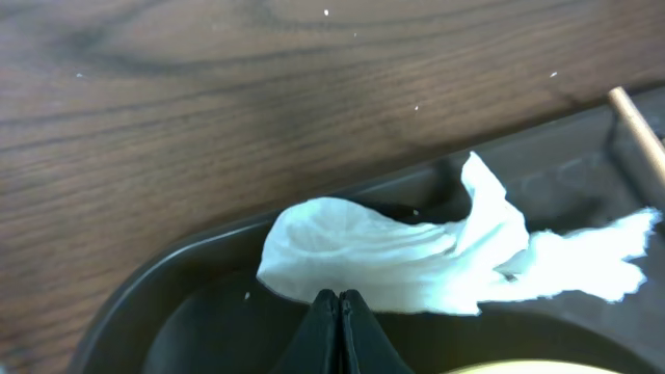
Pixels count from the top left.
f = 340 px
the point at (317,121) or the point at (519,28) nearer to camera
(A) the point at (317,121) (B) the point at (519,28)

A

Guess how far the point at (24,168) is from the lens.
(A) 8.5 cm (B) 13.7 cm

B

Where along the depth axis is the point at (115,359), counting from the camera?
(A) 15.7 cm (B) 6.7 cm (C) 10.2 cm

C

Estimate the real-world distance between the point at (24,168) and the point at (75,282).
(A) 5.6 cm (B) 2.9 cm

A

